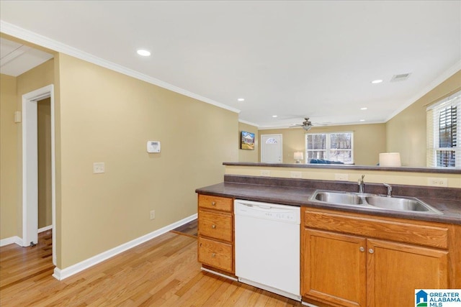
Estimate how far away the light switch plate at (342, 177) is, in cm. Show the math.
Endpoints: (334, 177), (348, 177)
Real span ≈ 14.8 cm
Span in the image = 348 - 334 = 14 px
Focal length ≈ 200 px
Distance from the camera = focal length * real span / span in the image = 200 * 14.8 / 14 = 211.4 cm
